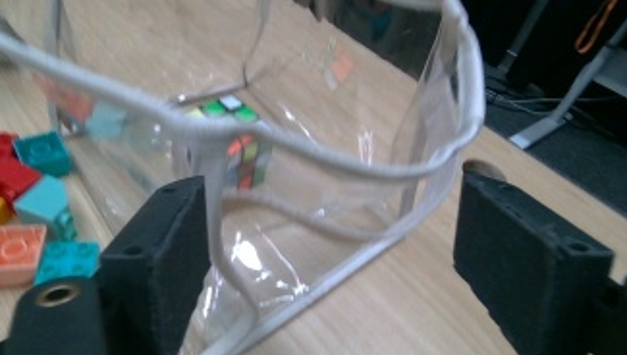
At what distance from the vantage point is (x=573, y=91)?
1.77m

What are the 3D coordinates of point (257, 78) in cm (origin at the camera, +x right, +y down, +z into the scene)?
(-6.4, -11.3, 47.4)

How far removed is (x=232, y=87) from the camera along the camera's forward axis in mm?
453

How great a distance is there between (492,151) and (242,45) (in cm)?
31.1

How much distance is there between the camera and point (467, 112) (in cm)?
16.2

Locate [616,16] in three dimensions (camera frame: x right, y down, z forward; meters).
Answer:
(1.132, -0.604, 1.603)

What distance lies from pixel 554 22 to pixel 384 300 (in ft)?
6.42

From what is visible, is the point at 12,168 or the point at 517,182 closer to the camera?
the point at 12,168

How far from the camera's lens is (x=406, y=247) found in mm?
352

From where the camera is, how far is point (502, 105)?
1.93 m

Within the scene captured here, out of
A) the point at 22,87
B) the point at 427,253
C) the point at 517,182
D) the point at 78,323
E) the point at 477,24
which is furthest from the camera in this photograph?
the point at 477,24

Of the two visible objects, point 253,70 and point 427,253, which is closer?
point 427,253

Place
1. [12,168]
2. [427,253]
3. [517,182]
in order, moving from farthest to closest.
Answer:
[517,182], [427,253], [12,168]

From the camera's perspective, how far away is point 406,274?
0.33 metres

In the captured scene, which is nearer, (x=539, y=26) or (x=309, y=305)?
(x=309, y=305)

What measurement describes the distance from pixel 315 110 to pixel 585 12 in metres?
1.80

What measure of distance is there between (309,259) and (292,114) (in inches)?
7.19

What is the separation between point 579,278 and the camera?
0.221ft

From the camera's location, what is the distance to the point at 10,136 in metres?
0.31

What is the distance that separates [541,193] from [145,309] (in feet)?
1.52

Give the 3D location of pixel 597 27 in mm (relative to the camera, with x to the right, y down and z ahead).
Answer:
(860, -455, 1299)

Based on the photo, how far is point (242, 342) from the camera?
26.3cm

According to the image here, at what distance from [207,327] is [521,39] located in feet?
7.36
